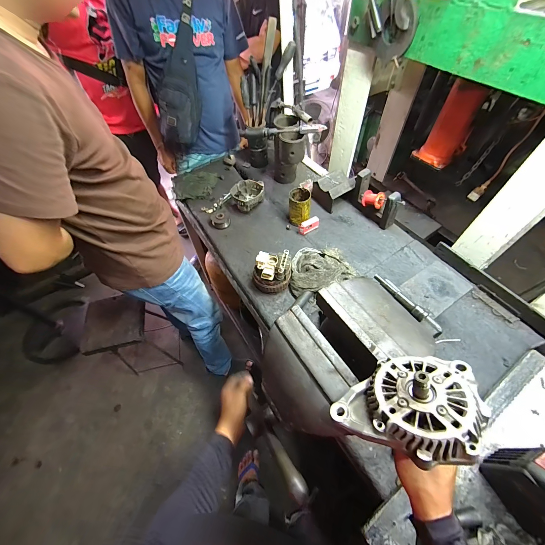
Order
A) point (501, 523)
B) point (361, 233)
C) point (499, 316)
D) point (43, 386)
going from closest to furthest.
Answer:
1. point (501, 523)
2. point (499, 316)
3. point (361, 233)
4. point (43, 386)

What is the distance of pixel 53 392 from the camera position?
1430mm

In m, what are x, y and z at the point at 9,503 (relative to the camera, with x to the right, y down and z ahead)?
(-1.212, 1.072, 1.173)

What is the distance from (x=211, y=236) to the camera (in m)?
0.92

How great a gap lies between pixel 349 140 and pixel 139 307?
120.6cm

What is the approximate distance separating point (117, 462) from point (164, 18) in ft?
6.36

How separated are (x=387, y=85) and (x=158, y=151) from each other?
110.3 centimetres

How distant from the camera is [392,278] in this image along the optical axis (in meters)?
0.79

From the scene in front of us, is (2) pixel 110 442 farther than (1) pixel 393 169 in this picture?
No

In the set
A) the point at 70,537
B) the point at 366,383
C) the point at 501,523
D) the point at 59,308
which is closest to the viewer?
the point at 366,383

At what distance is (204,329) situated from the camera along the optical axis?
107.2 cm

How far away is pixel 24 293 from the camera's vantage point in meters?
1.56

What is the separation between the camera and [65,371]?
1.46 metres

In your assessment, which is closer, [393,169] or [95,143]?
[95,143]

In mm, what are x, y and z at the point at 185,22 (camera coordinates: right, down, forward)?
(-323, -932, 940)

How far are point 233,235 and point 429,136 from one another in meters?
0.80

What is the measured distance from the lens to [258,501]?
86.8 cm

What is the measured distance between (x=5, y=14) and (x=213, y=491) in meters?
0.86

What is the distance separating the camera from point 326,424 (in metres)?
0.35

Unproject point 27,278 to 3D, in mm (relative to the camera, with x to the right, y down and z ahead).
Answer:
(-1467, 38, 1522)

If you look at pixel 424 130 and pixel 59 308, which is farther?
pixel 59 308

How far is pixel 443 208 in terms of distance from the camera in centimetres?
209.4

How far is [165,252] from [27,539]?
1.51 m
